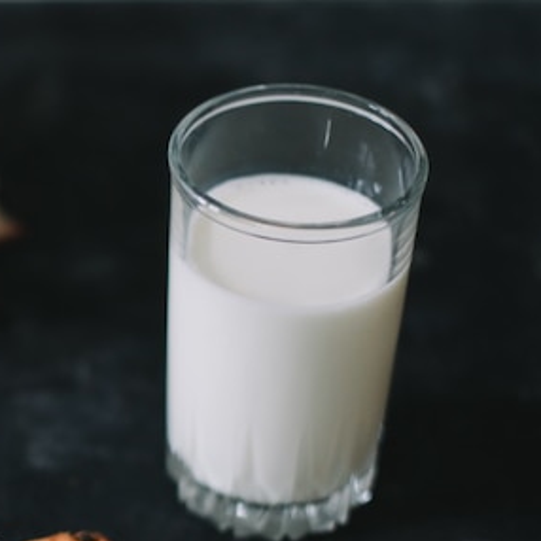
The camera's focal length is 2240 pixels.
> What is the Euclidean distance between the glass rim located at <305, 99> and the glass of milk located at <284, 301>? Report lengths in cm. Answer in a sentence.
distance from the glass rim located at <305, 99> to the glass of milk located at <284, 301> is roughly 7.3 cm
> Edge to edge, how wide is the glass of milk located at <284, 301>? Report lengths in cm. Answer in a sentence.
Side to side, the width of the glass of milk located at <284, 301> is about 6.7 cm.
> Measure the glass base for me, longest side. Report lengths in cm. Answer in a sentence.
Measured along its longest side, the glass base is about 5.8 cm.
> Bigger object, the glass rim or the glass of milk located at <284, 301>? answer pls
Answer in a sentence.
Regardless of how they appear in the image, the bigger of the glass rim and the glass of milk located at <284, 301> is the glass of milk.
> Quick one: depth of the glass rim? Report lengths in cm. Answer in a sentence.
The distance from the camera to the glass rim comes out to 66.3 cm.
